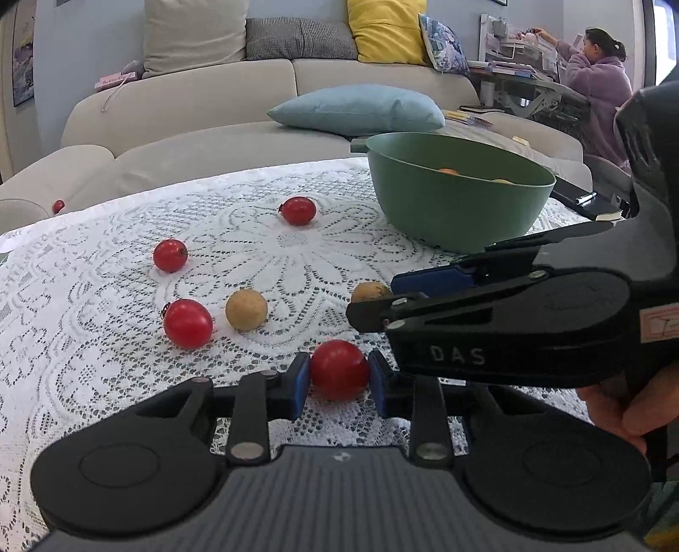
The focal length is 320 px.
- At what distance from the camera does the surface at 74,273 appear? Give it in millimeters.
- 246 mm
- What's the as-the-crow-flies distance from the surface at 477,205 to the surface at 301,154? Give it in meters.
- 0.463 m
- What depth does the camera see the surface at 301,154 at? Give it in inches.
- 23.4 in
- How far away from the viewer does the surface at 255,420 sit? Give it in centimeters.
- 7.3 cm
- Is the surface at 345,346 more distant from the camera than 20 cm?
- No
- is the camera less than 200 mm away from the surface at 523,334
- Yes
